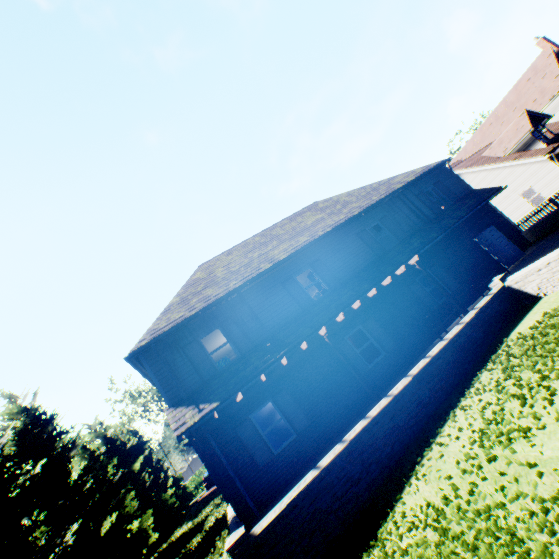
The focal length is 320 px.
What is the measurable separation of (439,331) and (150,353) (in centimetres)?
1243

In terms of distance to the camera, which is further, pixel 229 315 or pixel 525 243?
pixel 525 243

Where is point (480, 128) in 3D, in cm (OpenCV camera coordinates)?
(2367, -1783, 3765)

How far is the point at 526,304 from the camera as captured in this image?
383 inches

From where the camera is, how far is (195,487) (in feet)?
161

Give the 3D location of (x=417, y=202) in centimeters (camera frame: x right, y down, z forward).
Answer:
(783, -439, 1819)

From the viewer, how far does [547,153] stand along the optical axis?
22.1 metres

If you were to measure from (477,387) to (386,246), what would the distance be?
10.3 meters

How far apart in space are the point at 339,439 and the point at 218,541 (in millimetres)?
5013

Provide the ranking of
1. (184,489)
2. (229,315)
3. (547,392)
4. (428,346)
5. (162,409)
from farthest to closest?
(162,409) > (184,489) > (428,346) > (229,315) > (547,392)

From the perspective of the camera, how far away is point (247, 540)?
613 cm

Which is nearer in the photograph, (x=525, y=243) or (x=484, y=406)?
(x=484, y=406)

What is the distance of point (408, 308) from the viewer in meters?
15.0

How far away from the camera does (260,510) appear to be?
34.8ft

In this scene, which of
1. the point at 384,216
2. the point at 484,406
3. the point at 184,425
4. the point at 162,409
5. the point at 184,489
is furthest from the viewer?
the point at 162,409

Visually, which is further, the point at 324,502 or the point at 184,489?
the point at 184,489

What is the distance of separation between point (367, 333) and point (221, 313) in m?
6.35

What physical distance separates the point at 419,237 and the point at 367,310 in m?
4.96

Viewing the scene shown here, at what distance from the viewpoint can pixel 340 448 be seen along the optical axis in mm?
7143

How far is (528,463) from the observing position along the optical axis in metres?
4.50

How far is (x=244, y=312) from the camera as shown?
13.5 m

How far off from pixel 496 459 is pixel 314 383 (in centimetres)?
799

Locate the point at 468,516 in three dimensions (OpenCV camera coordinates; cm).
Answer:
(262, 328, 455)
